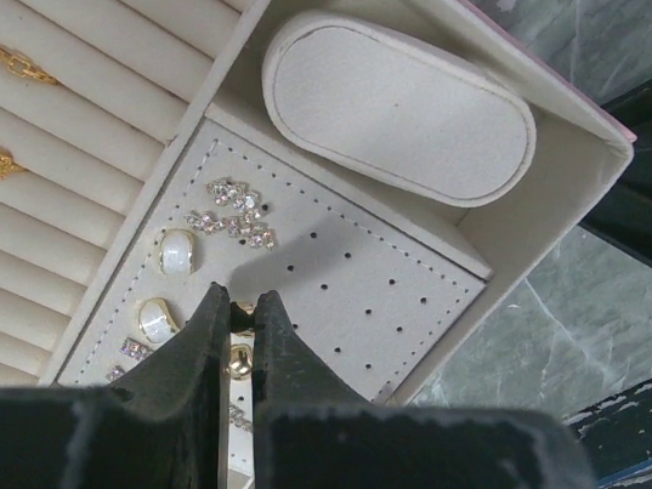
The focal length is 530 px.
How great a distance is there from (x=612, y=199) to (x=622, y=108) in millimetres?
33

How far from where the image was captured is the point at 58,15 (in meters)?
0.122

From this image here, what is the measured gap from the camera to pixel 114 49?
128mm

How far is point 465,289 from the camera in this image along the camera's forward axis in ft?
0.537

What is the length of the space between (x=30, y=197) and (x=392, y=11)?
0.118 m

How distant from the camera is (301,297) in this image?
15.9 centimetres

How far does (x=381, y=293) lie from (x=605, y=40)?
0.473 ft

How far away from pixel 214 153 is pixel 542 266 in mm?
185

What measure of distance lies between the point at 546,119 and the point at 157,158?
0.118 m

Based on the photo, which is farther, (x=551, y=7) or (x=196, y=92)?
(x=551, y=7)

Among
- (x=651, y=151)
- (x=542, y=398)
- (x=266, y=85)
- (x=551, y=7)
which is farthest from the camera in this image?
(x=542, y=398)

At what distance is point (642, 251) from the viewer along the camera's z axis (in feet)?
0.631

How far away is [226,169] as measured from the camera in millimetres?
139

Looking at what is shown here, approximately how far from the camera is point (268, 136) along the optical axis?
13.5 centimetres

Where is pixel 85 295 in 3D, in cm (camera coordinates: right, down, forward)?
(-7.1, 1.5, 14.8)

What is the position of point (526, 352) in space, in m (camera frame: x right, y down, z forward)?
(0.103, 0.056, 0.285)

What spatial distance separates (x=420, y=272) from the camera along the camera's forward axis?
0.522ft

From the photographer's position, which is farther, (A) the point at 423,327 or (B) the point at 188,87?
(A) the point at 423,327

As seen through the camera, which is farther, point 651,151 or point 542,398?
point 542,398

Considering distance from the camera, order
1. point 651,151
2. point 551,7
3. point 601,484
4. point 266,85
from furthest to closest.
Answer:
point 601,484, point 551,7, point 651,151, point 266,85

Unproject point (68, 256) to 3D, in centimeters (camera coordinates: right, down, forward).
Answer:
(-7.8, 0.4, 15.1)

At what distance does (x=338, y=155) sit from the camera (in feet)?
0.435

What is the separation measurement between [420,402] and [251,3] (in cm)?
23.0
